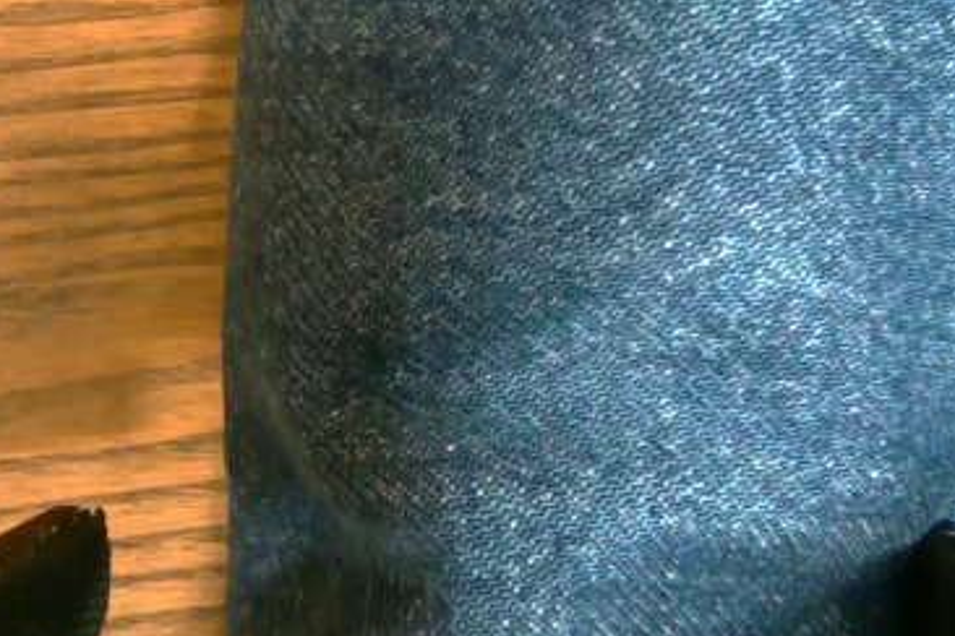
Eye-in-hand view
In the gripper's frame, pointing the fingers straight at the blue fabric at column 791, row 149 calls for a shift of 3cm right and 4cm up.
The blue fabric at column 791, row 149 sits 5cm from the gripper's fingertips.
